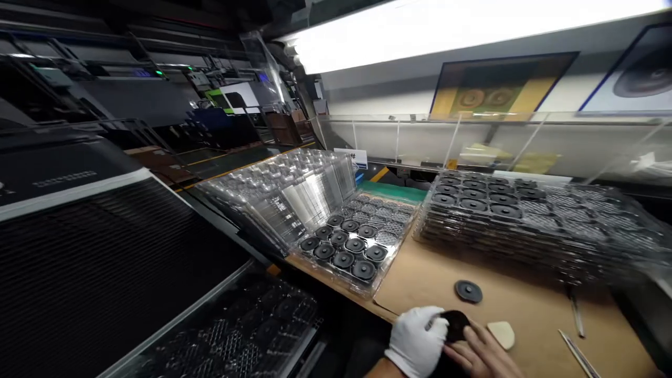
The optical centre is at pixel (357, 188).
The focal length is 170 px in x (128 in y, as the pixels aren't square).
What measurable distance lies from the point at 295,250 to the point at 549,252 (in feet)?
2.355

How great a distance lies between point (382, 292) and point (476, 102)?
830mm

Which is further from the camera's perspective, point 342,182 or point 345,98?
point 345,98

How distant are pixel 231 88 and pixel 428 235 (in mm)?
8200

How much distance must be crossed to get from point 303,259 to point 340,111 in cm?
84.8

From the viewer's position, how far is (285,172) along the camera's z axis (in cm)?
62.7

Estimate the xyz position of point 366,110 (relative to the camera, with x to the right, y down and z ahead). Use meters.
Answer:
(0.040, -0.461, 0.747)

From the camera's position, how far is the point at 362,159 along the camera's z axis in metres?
0.909

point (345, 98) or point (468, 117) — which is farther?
point (345, 98)

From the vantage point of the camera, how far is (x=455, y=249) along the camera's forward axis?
1.750 ft

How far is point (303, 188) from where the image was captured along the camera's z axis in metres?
0.549

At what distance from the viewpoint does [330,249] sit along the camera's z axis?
0.556m

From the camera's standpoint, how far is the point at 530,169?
60.7 cm

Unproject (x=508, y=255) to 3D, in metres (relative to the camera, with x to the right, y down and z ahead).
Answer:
(0.427, 0.252, 0.476)

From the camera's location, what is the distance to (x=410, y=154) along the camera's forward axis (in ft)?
2.590

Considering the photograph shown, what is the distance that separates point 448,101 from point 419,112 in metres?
0.101

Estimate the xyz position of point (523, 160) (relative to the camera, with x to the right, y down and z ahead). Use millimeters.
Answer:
(582, -132, 593)

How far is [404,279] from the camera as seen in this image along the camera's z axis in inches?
18.83

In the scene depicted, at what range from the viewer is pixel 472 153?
0.646 m

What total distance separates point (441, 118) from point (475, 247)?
1.965 feet
